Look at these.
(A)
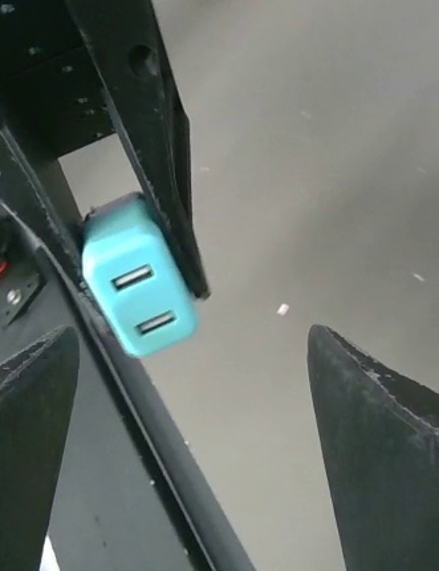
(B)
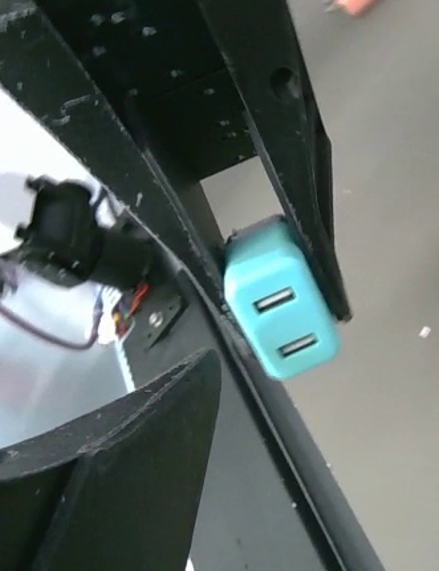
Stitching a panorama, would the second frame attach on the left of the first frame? yes
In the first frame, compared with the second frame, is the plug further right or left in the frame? left
